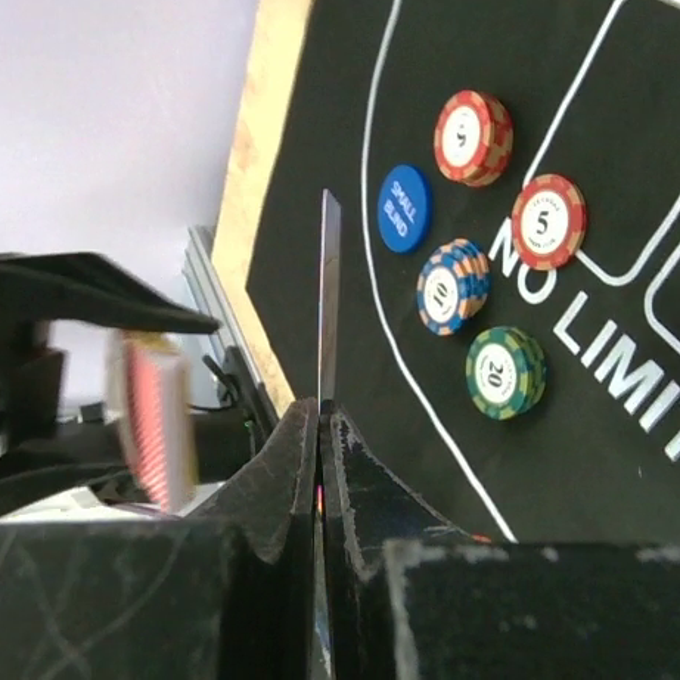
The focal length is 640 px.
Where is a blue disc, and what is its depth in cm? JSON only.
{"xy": [403, 214], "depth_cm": 36.0}
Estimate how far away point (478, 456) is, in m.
0.317
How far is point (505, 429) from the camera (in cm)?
30.0
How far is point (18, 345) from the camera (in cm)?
28.0
